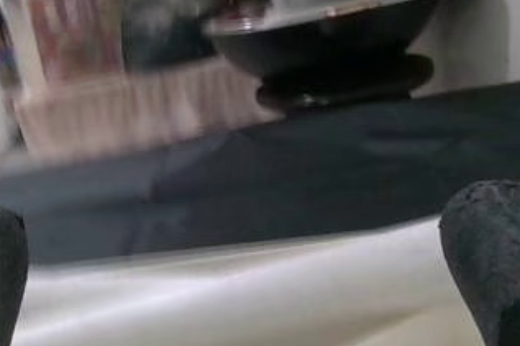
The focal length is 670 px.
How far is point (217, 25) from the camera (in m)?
1.01
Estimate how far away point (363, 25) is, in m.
0.88
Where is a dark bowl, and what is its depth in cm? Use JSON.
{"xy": [376, 35], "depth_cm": 89.4}
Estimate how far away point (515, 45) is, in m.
0.82
